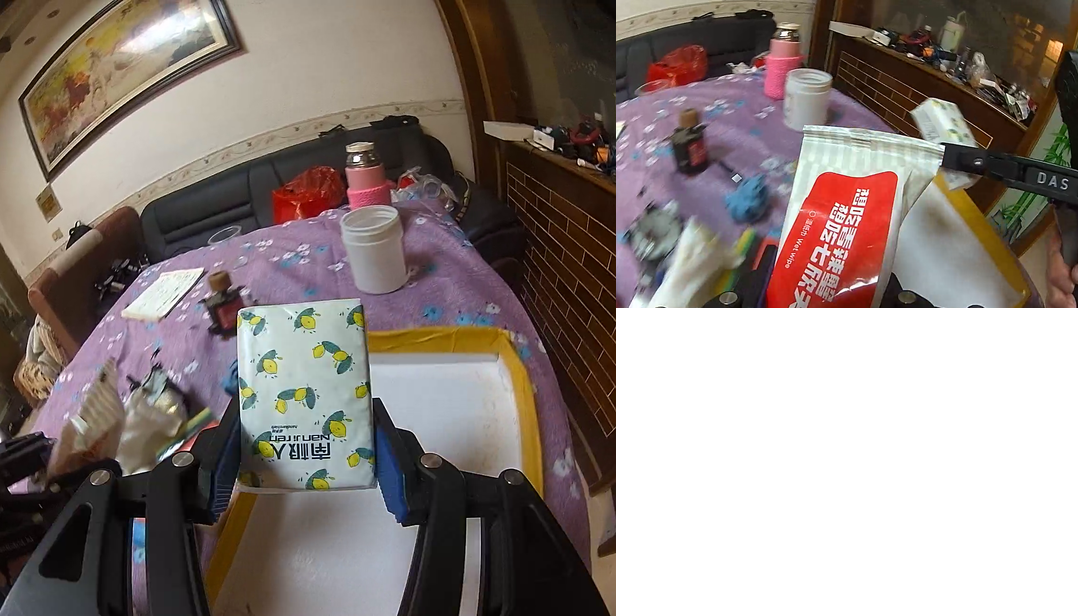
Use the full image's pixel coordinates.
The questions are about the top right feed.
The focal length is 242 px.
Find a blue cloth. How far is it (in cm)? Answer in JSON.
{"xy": [748, 199], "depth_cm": 26.9}
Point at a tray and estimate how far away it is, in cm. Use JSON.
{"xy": [1000, 246], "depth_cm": 26.1}
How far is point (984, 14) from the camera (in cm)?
64.2
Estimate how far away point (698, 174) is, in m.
0.331
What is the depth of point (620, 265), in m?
0.207
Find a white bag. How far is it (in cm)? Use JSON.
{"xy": [688, 270], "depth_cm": 15.1}
